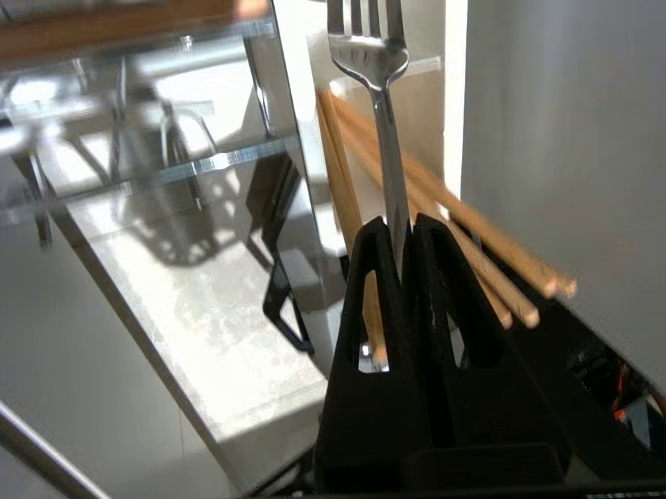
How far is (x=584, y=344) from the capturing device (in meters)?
0.373

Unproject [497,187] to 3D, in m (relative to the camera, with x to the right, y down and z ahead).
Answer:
(0.086, -0.033, 0.230)

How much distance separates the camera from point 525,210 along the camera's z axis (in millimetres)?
214

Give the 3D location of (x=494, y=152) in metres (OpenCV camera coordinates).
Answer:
(0.082, -0.049, 0.223)

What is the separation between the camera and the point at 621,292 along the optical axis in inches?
6.60

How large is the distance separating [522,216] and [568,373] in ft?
0.696

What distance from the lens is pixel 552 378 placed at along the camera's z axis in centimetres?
36.2

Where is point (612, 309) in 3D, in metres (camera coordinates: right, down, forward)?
(0.115, 0.025, 0.176)

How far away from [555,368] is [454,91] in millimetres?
281

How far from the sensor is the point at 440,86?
0.196 m

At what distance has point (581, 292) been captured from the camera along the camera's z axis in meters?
0.191

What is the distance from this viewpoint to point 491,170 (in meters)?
0.229

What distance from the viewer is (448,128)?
8.06 inches

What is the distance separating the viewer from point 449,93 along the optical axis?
194mm
